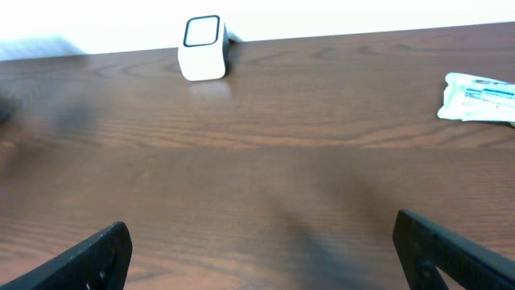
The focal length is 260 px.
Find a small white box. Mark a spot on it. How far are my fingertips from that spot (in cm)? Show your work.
Where the fingertips would meet: at (254, 239), depth ≈ 9.5 cm
Small white box: at (204, 45), depth ≈ 48.8 cm
Ahead = object depth − fingertip depth = 48.8 − 9.5 = 39.3 cm
Right of the fingertips ≈ -9.4 cm
Down from the fingertips ≈ -21.9 cm
Straight-line distance = √(ahead² + right² + down²) = √(39.3² + (-9.4)² + (-21.9)²) = 46.0 cm
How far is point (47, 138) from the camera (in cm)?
46.8
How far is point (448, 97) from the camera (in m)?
0.36
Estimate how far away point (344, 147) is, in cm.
35.7
